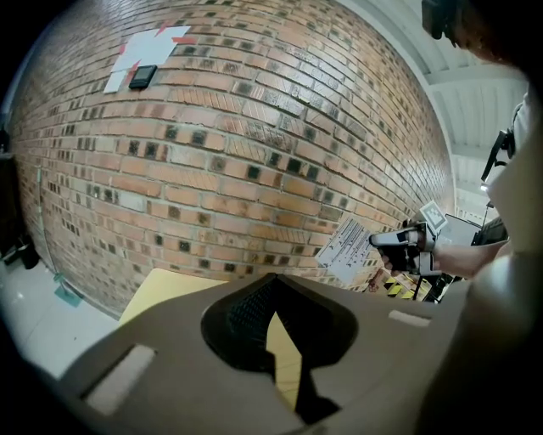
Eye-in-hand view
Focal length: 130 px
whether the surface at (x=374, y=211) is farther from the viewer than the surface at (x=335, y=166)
Yes
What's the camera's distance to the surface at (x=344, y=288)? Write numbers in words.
Seventy-three centimetres
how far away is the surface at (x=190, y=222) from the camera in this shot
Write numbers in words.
Thirty-eight centimetres
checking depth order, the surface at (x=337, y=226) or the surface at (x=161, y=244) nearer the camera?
The surface at (x=161, y=244)
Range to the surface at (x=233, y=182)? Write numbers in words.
Thirty-eight centimetres
